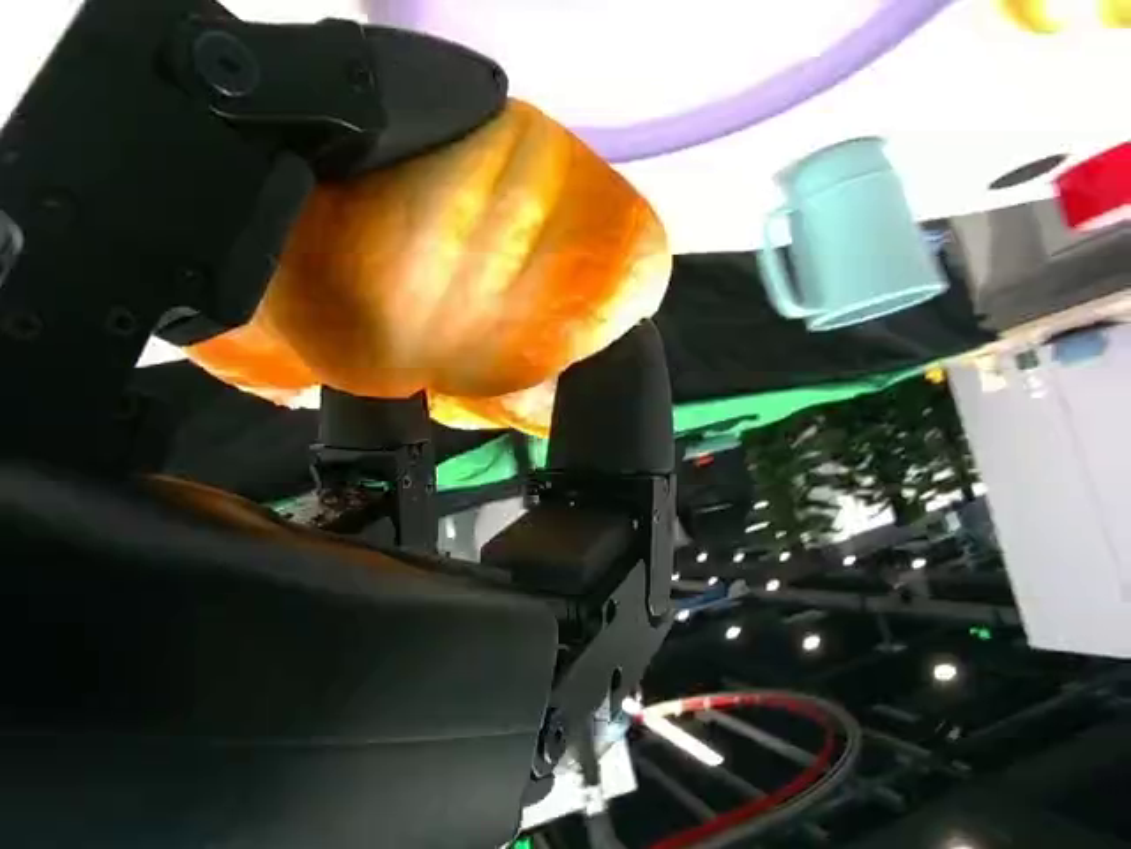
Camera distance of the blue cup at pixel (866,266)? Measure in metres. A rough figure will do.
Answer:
0.39 m
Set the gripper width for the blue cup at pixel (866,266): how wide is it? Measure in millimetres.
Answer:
90 mm
